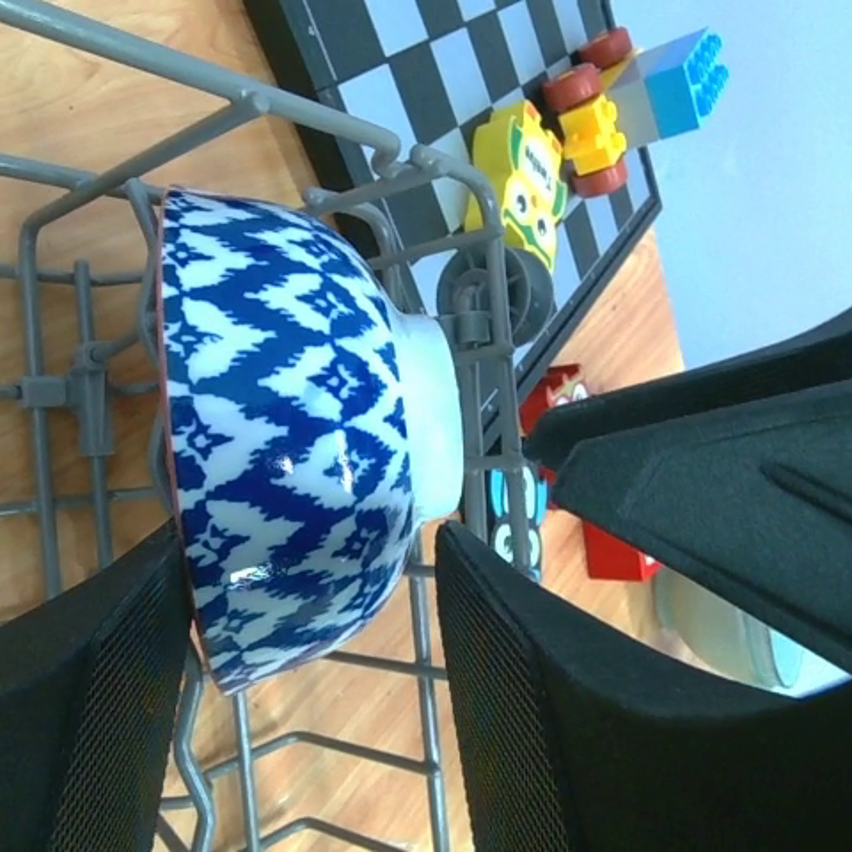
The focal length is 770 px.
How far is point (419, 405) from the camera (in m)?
0.148
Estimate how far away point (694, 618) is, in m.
0.482
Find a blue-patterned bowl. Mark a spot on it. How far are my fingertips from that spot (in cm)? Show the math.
Where the fingertips would meet: pixel (313, 529), depth ≈ 14.9 cm
Blue-patterned bowl: pixel (316, 453), depth ≈ 13.1 cm
Ahead = object depth − fingertip depth = 13.1 − 14.9 = -1.8 cm
Right of the fingertips ≈ 0.1 cm
Down from the fingertips ≈ -1.5 cm
Straight-line distance = √(ahead² + right² + down²) = √((-1.8)² + 0.1² + (-1.5)²) = 2.3 cm
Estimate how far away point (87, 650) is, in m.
0.082
